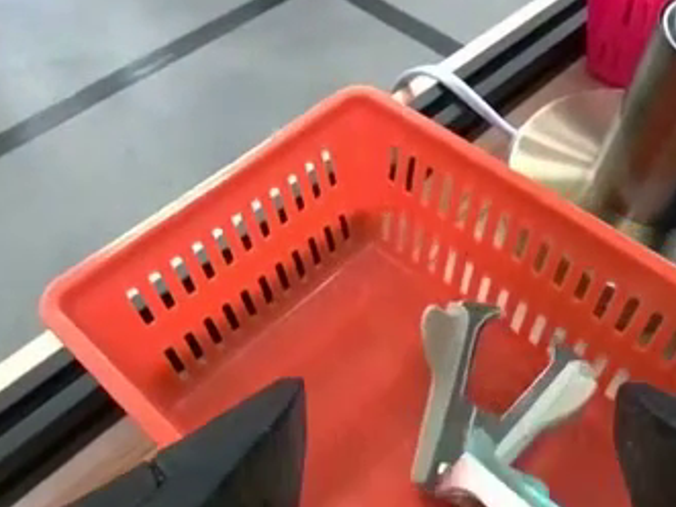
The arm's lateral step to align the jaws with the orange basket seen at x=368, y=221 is 2.4 cm to the left.
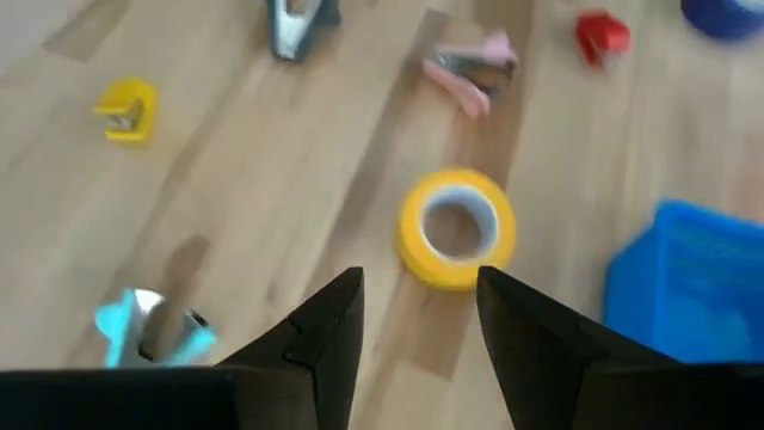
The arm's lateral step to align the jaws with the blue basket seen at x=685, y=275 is 15.8 cm to the right.
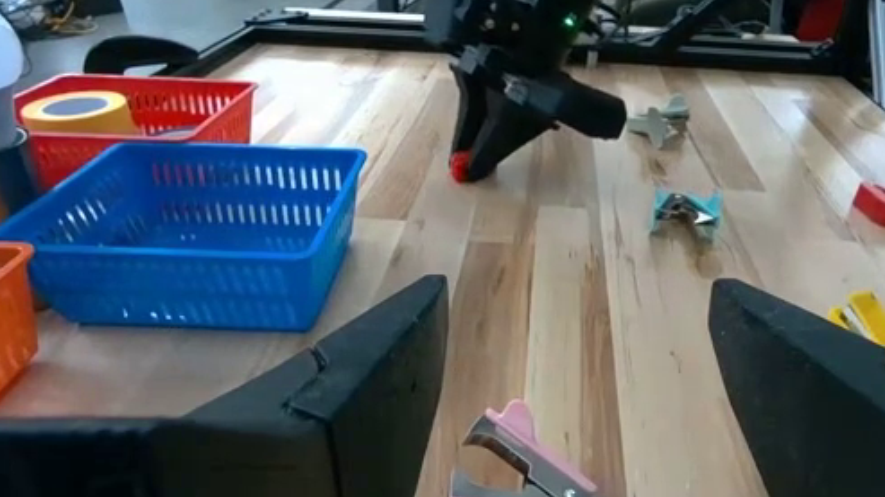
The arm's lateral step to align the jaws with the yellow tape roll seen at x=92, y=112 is 31.8 cm to the left.
